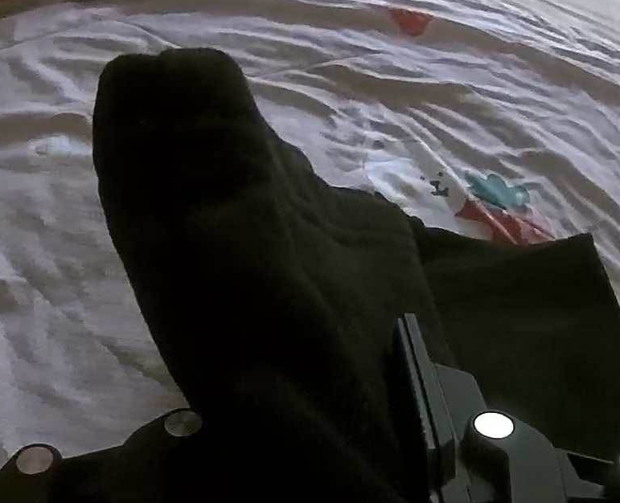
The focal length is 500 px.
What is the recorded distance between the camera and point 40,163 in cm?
30.1

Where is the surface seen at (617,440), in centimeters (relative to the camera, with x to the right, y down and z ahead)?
(18.1, 11.8, 24.0)

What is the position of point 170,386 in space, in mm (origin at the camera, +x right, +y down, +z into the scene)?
(-74, 73, 251)

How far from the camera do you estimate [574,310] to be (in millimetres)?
289

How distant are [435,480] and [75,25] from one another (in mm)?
453

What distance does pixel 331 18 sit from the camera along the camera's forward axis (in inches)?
17.11

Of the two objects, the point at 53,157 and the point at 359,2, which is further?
the point at 359,2

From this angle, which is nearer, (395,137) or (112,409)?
(112,409)

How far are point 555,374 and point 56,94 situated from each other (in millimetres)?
399

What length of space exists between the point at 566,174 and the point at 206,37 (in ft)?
1.094

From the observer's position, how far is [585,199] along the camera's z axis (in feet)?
1.211

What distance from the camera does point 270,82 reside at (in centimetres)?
38.1

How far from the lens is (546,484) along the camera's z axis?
2.41 inches

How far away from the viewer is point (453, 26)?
1.498 feet

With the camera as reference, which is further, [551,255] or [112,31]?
[112,31]

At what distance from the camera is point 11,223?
0.908ft

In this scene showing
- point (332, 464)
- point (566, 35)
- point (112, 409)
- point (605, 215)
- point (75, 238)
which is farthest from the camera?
point (566, 35)

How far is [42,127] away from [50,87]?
0.043 metres

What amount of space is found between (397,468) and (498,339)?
0.225 metres

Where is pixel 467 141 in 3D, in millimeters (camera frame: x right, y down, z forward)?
(129, -89, 386)

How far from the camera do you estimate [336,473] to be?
7.4cm

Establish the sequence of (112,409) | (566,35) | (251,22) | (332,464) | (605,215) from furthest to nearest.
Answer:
(566,35)
(251,22)
(605,215)
(112,409)
(332,464)

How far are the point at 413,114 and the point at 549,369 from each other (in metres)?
0.233
